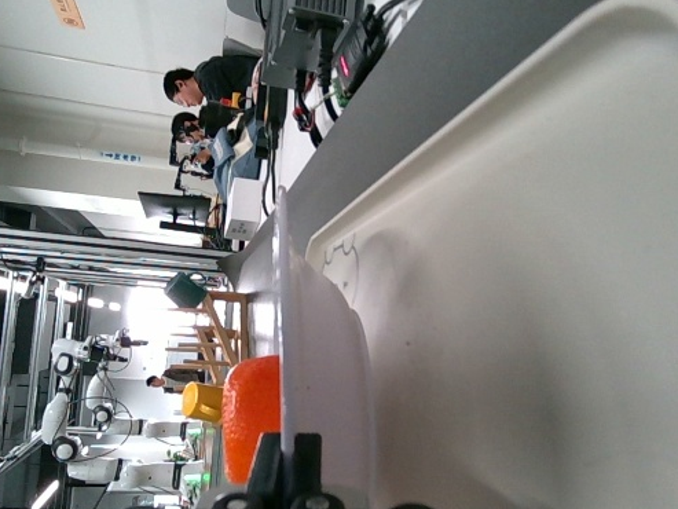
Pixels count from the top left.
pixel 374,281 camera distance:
29.6 centimeters.
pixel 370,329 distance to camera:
29.3 centimeters.
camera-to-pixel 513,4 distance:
19.5 centimeters.
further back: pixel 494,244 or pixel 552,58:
Pixel 494,244.
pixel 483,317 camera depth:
17.9 centimeters.
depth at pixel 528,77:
15.9 centimeters.
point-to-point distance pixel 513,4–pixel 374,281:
15.0 centimeters.
